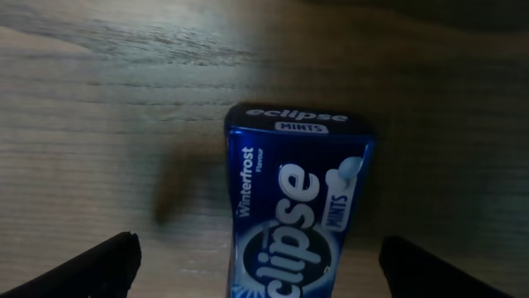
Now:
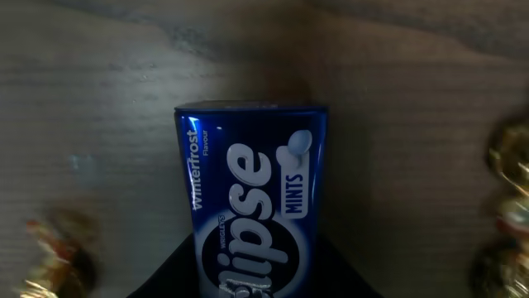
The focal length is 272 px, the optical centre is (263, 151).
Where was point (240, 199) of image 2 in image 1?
moved
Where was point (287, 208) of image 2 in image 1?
moved
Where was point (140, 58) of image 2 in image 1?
out of view
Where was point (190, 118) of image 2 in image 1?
moved
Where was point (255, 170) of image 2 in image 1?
moved
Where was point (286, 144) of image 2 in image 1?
moved
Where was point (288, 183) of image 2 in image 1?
moved
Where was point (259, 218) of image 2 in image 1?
moved
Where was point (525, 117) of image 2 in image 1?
out of view
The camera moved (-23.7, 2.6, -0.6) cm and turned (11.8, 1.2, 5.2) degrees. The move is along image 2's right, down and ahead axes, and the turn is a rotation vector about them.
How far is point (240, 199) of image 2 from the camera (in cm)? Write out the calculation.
Same point in image 1: it moved, so can't triangulate
Depth: about 6.2 cm
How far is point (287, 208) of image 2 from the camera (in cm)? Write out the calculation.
Same point in image 1: it moved, so can't triangulate
Depth: about 6.2 cm
